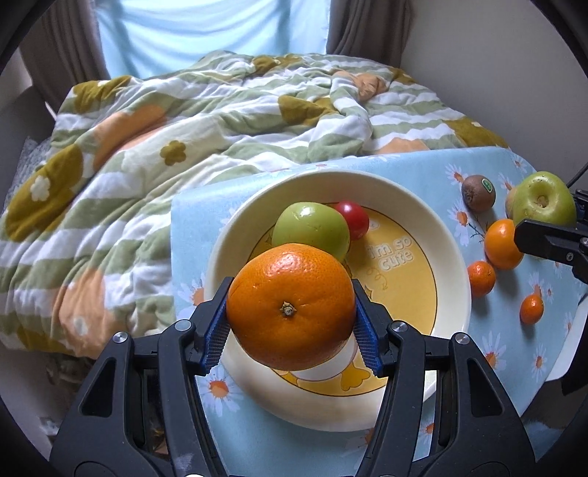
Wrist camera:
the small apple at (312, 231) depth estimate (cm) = 13.6
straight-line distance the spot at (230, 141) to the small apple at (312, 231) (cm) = 47.0
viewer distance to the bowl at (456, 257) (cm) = 15.2
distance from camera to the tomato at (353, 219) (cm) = 17.1
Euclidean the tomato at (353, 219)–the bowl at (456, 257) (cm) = 9.7
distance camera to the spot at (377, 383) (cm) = 12.6
